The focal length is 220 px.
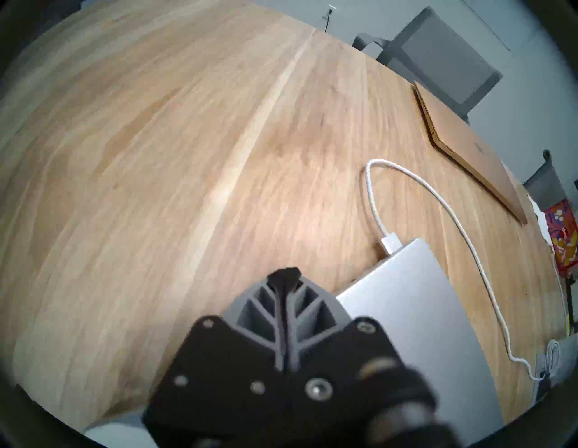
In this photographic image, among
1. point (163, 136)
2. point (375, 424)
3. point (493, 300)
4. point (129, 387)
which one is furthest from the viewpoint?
point (493, 300)

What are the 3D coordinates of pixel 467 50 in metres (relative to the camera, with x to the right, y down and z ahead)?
(0.762, -0.727, 0.696)

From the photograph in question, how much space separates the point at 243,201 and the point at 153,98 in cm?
10.3

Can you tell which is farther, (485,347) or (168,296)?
(485,347)

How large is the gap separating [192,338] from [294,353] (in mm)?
34

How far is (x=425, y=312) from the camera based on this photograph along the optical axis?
0.124 metres

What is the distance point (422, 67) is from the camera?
0.846m

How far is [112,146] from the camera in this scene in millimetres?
115

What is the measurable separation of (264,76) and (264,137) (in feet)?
0.283

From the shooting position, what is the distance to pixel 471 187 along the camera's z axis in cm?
28.7

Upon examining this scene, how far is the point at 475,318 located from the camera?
170mm

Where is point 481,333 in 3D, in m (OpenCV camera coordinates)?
(0.179, 0.103, 0.166)

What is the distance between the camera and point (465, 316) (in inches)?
5.43

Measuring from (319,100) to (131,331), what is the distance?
0.788 feet

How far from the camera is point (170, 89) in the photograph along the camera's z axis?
150 mm

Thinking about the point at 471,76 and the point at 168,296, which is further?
the point at 471,76

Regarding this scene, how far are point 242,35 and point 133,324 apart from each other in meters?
0.300

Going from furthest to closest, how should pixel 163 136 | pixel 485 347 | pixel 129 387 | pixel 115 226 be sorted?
pixel 485 347 > pixel 163 136 > pixel 115 226 > pixel 129 387

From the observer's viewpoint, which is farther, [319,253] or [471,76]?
[471,76]

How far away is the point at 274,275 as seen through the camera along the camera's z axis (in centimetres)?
10.9

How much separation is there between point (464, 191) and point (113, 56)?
1.365ft

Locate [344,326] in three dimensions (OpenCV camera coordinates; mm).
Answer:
(20, 37, 75)

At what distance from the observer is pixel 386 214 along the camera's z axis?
178mm
